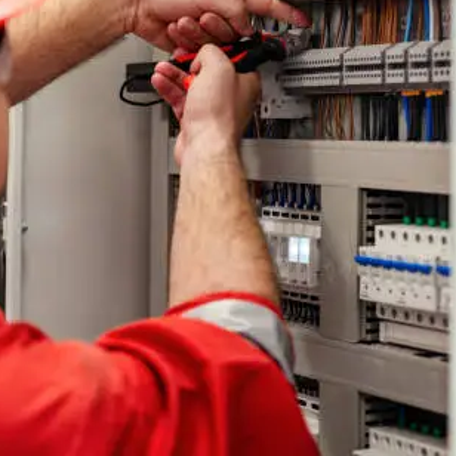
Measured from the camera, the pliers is 1.48 meters away.
